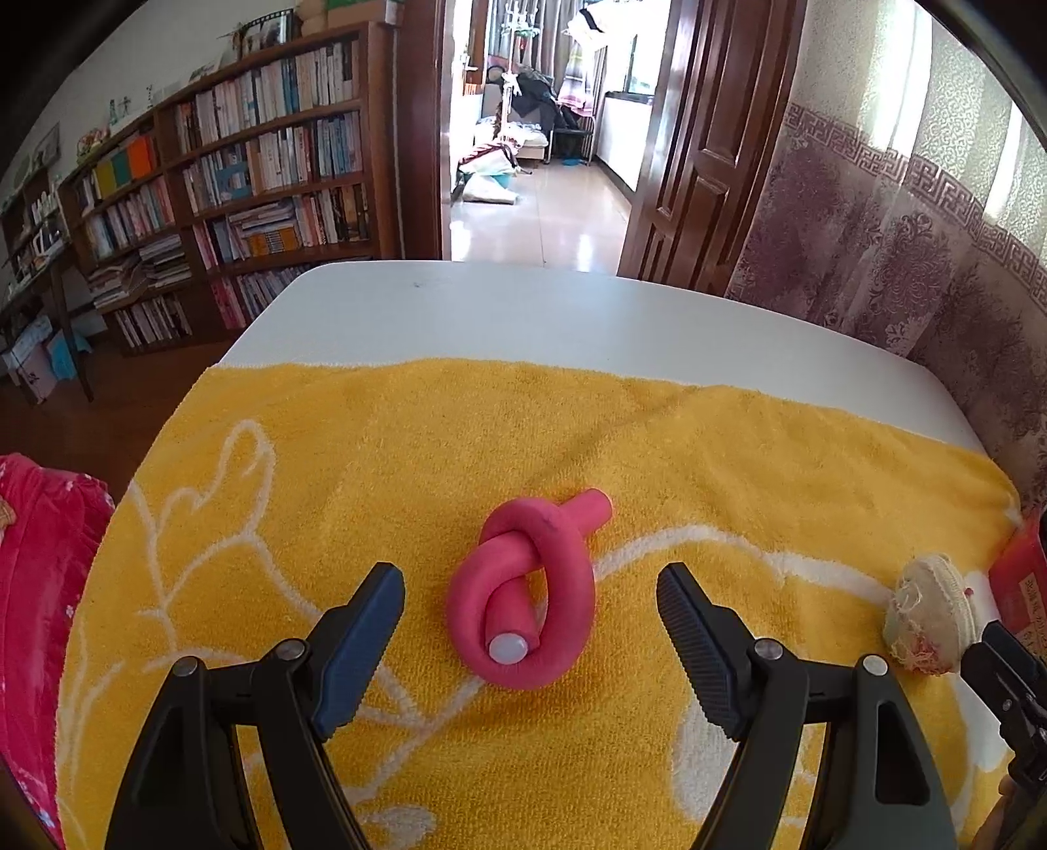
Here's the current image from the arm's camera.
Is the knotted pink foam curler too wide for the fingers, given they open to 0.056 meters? No.
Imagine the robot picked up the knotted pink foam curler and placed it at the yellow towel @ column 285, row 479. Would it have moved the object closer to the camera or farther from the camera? Farther.
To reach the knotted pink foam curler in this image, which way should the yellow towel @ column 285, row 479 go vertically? Down.
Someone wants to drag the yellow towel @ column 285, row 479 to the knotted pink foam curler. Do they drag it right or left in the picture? Right.
